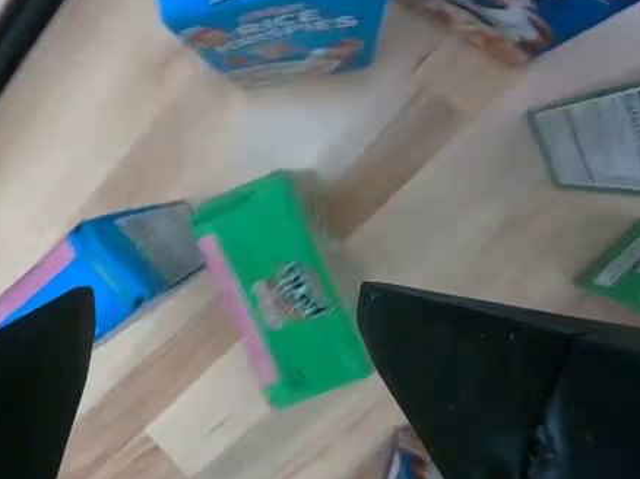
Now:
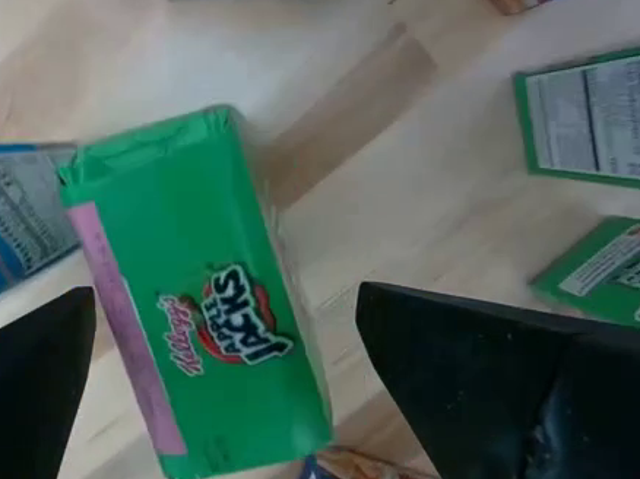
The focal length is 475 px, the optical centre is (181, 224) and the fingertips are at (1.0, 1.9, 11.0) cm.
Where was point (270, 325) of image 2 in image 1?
[319, 295]
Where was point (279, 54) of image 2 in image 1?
[329, 120]
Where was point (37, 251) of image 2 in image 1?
[173, 271]
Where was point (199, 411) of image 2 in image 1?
[283, 348]
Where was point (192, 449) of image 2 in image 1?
[282, 376]
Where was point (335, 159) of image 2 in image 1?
[384, 194]
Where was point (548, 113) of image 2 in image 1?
[557, 141]
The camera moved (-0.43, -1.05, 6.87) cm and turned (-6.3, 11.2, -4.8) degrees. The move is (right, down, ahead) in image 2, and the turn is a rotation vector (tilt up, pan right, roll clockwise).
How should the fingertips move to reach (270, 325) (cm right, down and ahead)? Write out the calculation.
Match in image 1: (319, 295)
Lens distortion: small
With the camera's turn undone = (319, 295) rotated by (6.3, -11.2, 4.8) degrees = (218, 248)
Shift in y = 248 - 325 = -77 px
Pixels from centre = 248 - 224 = 24 px
Depth = (focal length × move down - pixels from centre × move ahead) / shift = (475 × (-1.05) - 24 × 6.87) / (-77) = (-498.75 - 164.88) / (-77) = -663.63 / (-77) = 8.6 cm
Right of the camera = (x - centre x) × depth / focal length = (270 - 181) × 8.6 / 475 = 1.6 cm
Down from the camera = (y - centre y) × depth / focal length = (325 - 224) × 8.6 / 475 = 1.8 cm
From the fingertips = (right, down, depth) - fingertips = (1.6, 1.8, 8.6) - (1.0, 1.9, 11.0) = (0.6, -0.1, -2.4) cm
Between the fingers? yes
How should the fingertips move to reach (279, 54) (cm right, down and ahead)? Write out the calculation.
Match in image 1: (329, 120)
Lens distortion: small
With the camera's turn undone = (329, 120) rotated by (6.3, -11.2, 4.8) degrees = (245, 78)
Shift in x = 245 - 279 = -34 px
Pixels from centre = 245 - 181 = 64 px
Depth = (focal length × move right - pixels from centre × move ahead) / shift = (475 × (-0.43) - 64 × 6.87) / (-34) = (-204.25 - 439.68) / (-34) = -643.93 / (-34) = 18.9 cm
Right of the camera = (x - centre x) × depth / focal length = (279 - 181) × 18.9 / 475 = 3.9 cm
Down from the camera = (y - centre y) × depth / focal length = (54 - 224) × 18.9 / 475 = -6.8 cm
From the fingertips = (right, down, depth) - fingertips = (3.9, -6.8, 18.9) - (1.0, 1.9, 11.0) = (2.9, -8.7, 7.9) cm
Between the fingers? no
